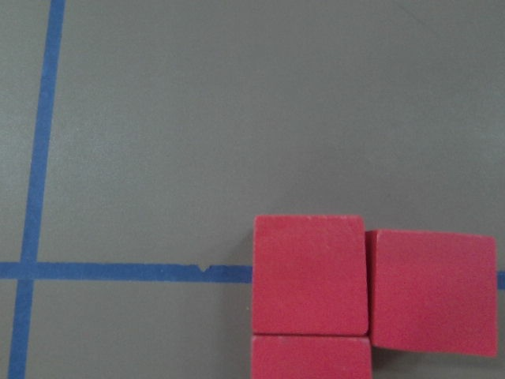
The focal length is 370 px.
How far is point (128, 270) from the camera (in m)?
0.212
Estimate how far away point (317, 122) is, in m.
0.222
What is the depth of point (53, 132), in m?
0.229
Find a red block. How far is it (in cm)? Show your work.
Position in the image: (434, 279)
Endpoints: (371, 292), (495, 292)
Size in the image = 495 − 371 = 124 px
Real size ≈ 5.2 cm
Distance = focal length × real size ÷ size in the image = 370 × 5.2 ÷ 124 = 15.5 cm
